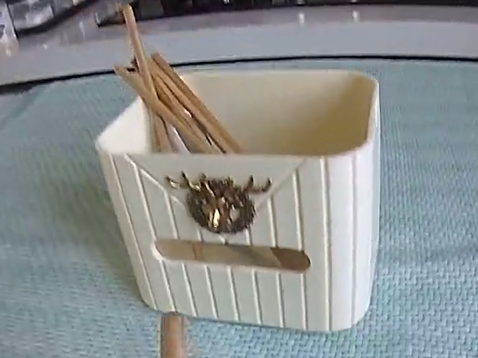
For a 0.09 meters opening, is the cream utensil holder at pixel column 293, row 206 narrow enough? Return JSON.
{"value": false}
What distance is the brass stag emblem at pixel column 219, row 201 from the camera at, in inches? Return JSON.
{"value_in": 11.4}
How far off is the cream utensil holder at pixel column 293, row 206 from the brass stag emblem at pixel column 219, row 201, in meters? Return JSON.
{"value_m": 0.039}
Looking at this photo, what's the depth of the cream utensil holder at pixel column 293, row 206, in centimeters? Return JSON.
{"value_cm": 27.6}
